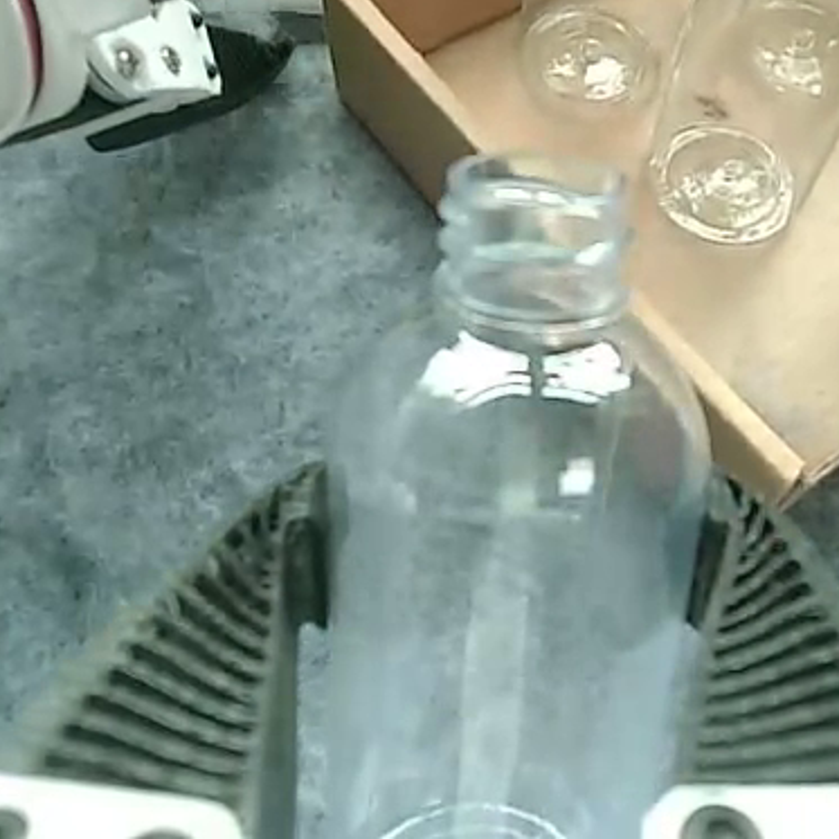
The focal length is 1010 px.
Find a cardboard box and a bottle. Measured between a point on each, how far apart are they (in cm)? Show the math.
Cardboard box: pixel (815, 338), depth ≈ 24.1 cm
Bottle: pixel (518, 455), depth ≈ 11.1 cm
Difference in the image plane ≈ 7.3 cm
Depth difference = 24.1 − 11.1 = 13.0 cm
Straight-line distance = √(difference in the image plane² + depth difference²) = √(7.3² + 13.0²) = 14.9 cm
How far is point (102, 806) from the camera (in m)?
0.074
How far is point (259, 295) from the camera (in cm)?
23.3
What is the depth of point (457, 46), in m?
0.275
